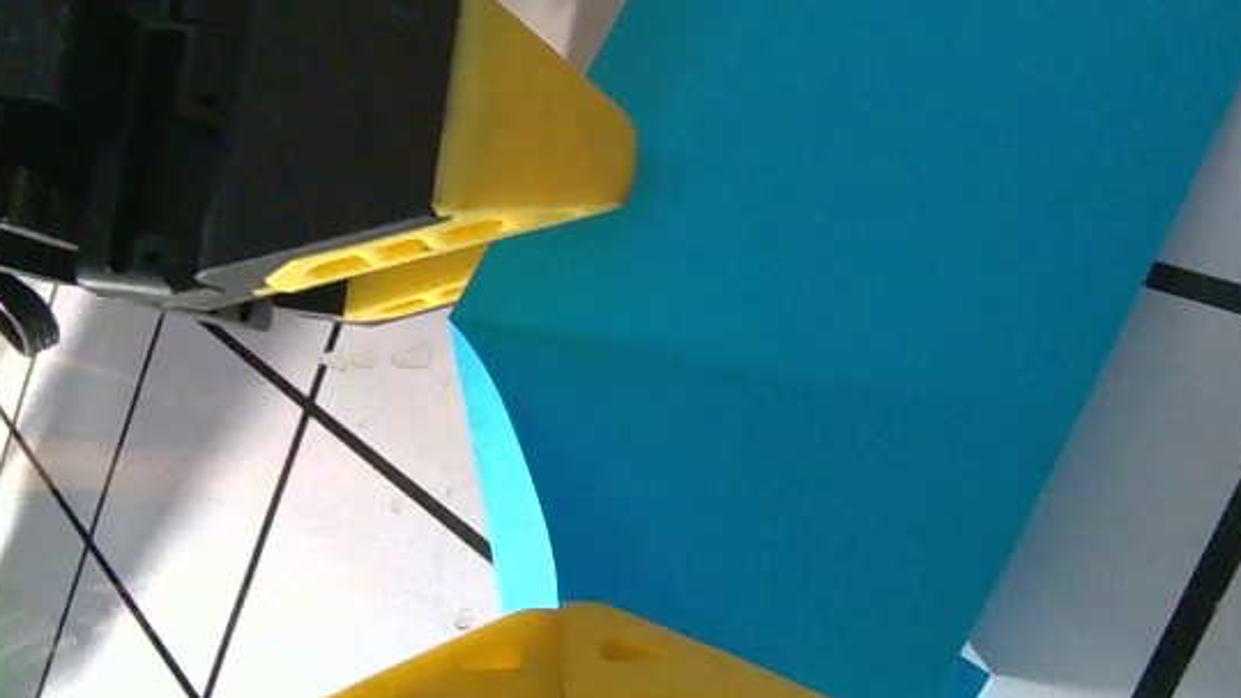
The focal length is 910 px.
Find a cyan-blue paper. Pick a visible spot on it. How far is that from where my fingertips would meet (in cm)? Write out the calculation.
Where the fingertips would meet: at (558, 658), depth ≈ 9.3 cm
Cyan-blue paper: at (797, 381), depth ≈ 13.2 cm
Ahead = object depth − fingertip depth = 13.2 − 9.3 = 3.9 cm
Right of the fingertips ≈ 3.6 cm
Down from the fingertips ≈ -2.6 cm
Total distance = √(ahead² + right² + down²) = √(3.9² + 3.6² + (-2.6)²) = 5.9 cm
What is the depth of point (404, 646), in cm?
22.1
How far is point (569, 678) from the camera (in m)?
0.074
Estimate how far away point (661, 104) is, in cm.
15.8
